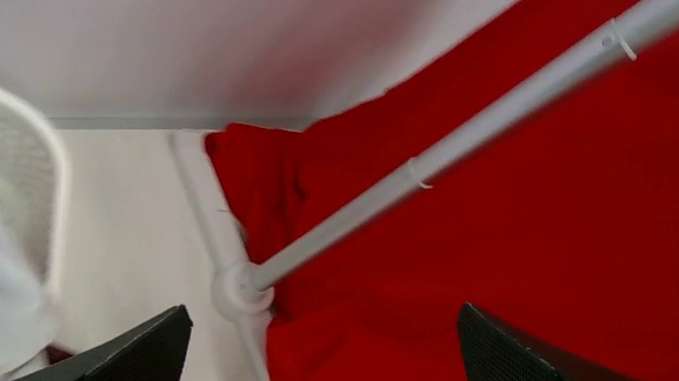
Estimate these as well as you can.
1. Suppose a camera move to centre the white laundry basket located at (5, 151) is too small. Which side of centre will the white laundry basket located at (5, 151) still be on, right or left?
left
2. If the white laundry basket located at (5, 151) were slid sideways to the nearer side edge of the photo, which edge would it reach, right or left?
left
